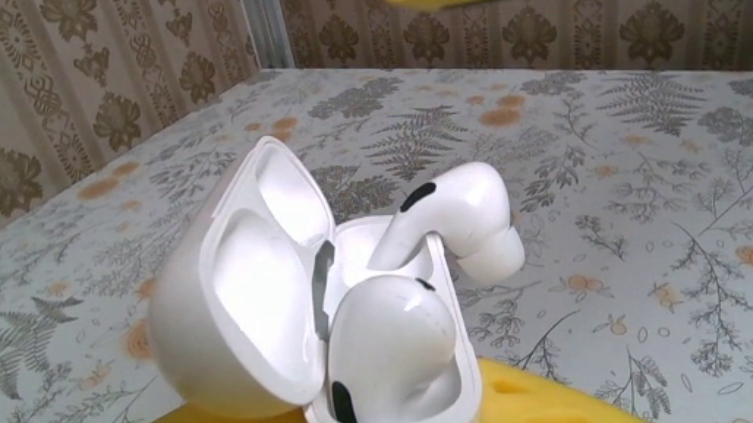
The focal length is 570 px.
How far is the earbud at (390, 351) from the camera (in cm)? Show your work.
Physical span ≈ 1.4 cm
Endpoints: (328, 351), (453, 351)
Span in the image = 453 - 328 = 125 px
Distance from the camera = focal length * physical span / span in the image = 570 * 1.4 / 125 = 6.4 cm
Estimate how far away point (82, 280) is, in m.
0.436
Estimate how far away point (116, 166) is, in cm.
61.8
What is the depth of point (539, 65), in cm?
72.8
